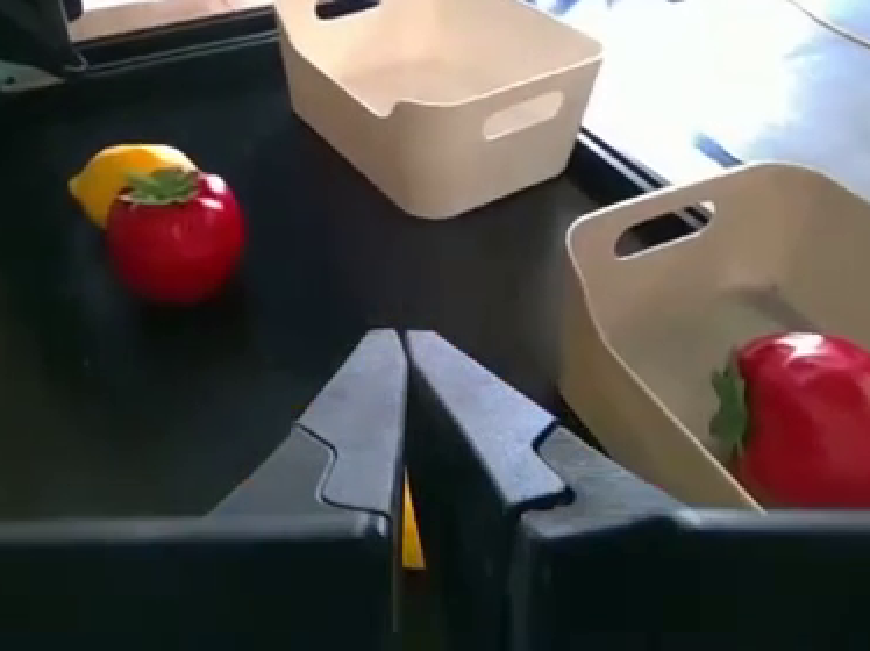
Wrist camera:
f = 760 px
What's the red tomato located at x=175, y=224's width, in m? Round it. In reality, the red tomato located at x=175, y=224 is 0.06m wide.
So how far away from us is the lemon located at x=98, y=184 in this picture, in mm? The distance from the camera to the lemon located at x=98, y=184 is 403mm.
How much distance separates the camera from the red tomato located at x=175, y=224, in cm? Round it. Along the camera's viewing axis, the red tomato located at x=175, y=224 is 35cm out.
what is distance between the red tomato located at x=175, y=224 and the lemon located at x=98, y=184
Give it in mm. The distance separating the red tomato located at x=175, y=224 and the lemon located at x=98, y=184 is roughly 77mm.
